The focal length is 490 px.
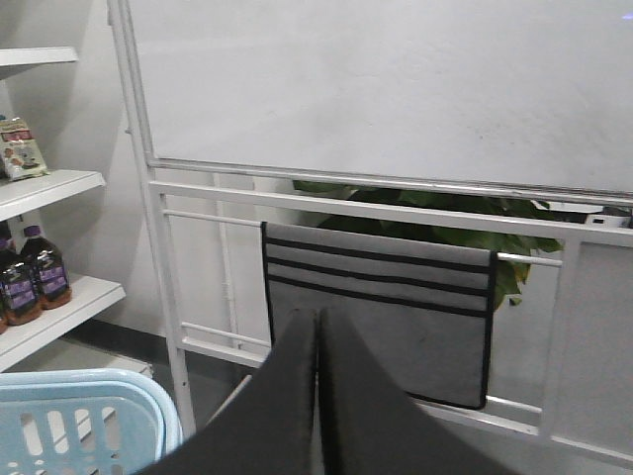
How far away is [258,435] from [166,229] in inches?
38.93

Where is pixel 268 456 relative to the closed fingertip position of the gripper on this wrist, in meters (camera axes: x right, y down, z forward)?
(-0.006, -0.001, -0.060)

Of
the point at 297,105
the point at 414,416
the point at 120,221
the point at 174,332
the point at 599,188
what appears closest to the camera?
the point at 414,416

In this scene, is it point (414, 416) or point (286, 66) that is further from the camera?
point (286, 66)

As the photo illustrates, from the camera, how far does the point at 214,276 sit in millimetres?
1444

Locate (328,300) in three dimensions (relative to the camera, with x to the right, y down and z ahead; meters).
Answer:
(0.023, 0.137, 0.878)

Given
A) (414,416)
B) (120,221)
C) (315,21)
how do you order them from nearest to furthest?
(414,416) < (315,21) < (120,221)

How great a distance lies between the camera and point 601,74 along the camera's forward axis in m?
0.602

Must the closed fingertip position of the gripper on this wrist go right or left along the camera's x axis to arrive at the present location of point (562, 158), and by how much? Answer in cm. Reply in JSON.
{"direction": "right", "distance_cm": 33.0}

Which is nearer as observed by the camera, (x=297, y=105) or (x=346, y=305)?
(x=297, y=105)

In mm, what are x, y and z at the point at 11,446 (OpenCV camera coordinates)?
(-202, 147, 324)

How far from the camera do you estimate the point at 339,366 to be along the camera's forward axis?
88mm

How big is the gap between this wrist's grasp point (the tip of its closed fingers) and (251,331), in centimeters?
138.3

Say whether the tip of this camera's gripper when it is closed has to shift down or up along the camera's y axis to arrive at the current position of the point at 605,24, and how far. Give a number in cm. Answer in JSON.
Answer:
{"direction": "up", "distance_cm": 27.2}

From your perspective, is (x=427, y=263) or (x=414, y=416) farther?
(x=427, y=263)

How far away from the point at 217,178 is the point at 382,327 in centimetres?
49.7

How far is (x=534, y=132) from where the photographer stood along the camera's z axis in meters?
0.659

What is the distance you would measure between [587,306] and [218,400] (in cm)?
110.7

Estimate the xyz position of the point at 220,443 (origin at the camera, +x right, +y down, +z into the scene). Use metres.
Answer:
(-0.013, 0.029, 0.064)

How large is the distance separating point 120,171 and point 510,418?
121.6cm

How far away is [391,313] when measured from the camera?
0.843 m

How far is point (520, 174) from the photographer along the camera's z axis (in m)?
0.686

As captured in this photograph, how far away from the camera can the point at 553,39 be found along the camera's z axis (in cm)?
61.4

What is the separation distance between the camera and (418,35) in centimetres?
68.0

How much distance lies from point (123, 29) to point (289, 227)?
17.79 inches

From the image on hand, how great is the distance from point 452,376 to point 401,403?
821 mm

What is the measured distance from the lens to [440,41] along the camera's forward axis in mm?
670
